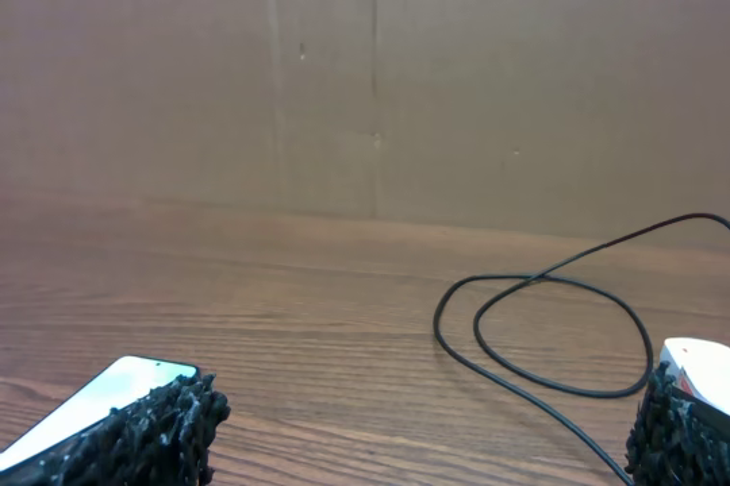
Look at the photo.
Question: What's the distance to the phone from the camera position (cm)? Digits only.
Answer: 33.6

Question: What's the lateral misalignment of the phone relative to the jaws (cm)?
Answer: left: 23.0

